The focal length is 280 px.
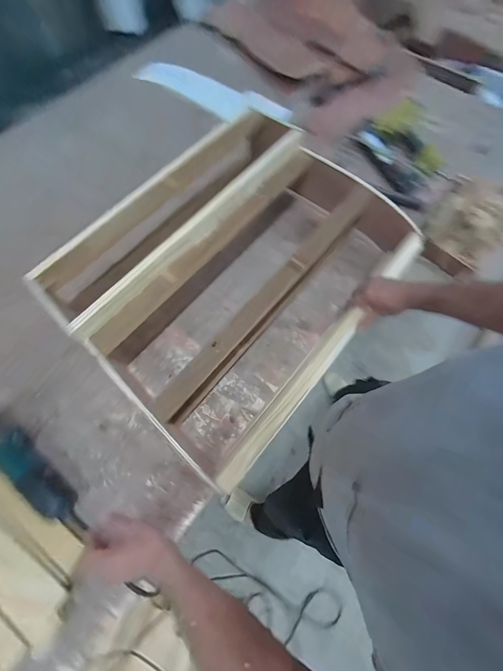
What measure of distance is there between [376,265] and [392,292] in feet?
0.82

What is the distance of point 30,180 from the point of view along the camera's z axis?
80.1 centimetres

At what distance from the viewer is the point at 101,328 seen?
1.757 feet

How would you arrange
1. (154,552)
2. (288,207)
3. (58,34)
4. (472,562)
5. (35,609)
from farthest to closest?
(58,34), (288,207), (35,609), (154,552), (472,562)

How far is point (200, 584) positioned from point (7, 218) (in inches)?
40.54

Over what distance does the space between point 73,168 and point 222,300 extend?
611 millimetres

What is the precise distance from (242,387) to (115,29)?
52.52 inches

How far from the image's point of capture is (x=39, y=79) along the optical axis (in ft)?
3.37

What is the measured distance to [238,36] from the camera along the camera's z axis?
113.6 cm

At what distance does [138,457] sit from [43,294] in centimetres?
38.1

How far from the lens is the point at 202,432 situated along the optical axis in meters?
0.62

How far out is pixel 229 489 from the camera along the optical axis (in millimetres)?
485

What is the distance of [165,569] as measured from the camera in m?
0.37

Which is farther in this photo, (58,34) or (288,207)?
(58,34)

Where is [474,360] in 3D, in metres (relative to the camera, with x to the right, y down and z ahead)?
(0.209, 0.024, 0.261)

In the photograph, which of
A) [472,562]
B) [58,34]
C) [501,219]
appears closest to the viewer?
[472,562]

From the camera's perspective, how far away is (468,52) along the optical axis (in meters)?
1.05

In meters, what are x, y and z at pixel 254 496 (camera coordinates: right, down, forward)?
(0.011, 0.699, 1.214)

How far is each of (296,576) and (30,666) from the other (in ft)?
3.19

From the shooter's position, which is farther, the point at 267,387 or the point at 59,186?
the point at 59,186

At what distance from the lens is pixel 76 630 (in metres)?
0.48

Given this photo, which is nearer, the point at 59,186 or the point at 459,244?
the point at 59,186

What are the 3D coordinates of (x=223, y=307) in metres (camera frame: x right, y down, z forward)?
(-0.071, -0.073, 0.723)
